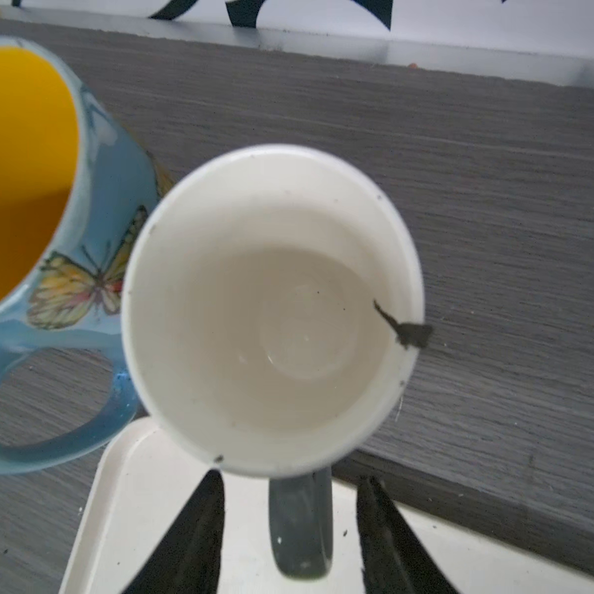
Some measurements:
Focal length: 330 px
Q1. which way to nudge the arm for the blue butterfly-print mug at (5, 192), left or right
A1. Left.

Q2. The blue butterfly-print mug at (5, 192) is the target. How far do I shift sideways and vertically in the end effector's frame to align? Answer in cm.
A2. 10.6 cm to the left, then 6.6 cm up.

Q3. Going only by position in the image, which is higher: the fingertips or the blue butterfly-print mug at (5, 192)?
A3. The blue butterfly-print mug at (5, 192).

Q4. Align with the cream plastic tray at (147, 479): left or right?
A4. Left.

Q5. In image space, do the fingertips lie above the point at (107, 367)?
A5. No.

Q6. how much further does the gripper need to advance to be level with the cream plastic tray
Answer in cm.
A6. 5.9 cm.

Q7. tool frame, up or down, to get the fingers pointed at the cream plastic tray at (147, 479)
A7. Down.

